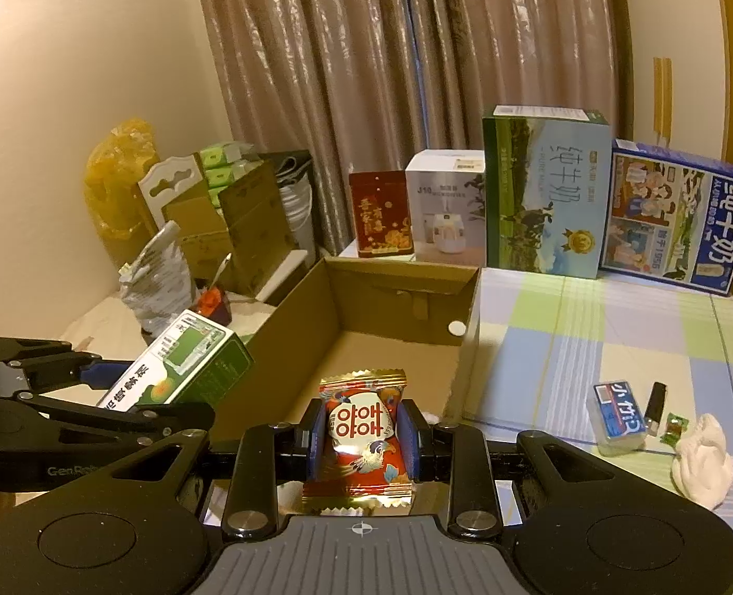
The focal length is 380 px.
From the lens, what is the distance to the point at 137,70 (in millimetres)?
1358

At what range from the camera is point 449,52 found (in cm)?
124.0

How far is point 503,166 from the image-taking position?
55.9 centimetres

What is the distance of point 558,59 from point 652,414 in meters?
1.32

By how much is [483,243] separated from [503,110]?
234 mm

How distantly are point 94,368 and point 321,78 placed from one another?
5.414ft

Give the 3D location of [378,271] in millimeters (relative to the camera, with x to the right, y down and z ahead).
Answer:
(15, -34, 504)

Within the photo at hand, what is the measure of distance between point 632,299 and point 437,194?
380mm

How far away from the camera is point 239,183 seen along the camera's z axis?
4.081ft

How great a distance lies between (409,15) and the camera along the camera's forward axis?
1199 mm

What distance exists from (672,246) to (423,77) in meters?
1.15

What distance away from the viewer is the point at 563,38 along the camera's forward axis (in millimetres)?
1066

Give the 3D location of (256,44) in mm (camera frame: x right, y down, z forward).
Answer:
(-517, -1219, 1529)

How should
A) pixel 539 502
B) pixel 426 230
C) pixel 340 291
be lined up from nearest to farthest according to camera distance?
pixel 539 502
pixel 340 291
pixel 426 230

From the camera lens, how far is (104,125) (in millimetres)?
1297

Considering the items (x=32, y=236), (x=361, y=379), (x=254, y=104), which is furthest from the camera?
(x=254, y=104)

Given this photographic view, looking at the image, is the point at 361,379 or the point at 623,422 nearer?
the point at 361,379

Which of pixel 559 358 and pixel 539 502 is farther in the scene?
pixel 559 358

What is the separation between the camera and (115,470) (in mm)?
63

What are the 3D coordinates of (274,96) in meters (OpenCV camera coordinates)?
(-0.442, -0.979, 1.681)

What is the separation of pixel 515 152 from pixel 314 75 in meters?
1.28

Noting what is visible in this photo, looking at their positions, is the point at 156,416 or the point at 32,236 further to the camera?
the point at 32,236

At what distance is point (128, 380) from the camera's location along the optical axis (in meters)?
0.20
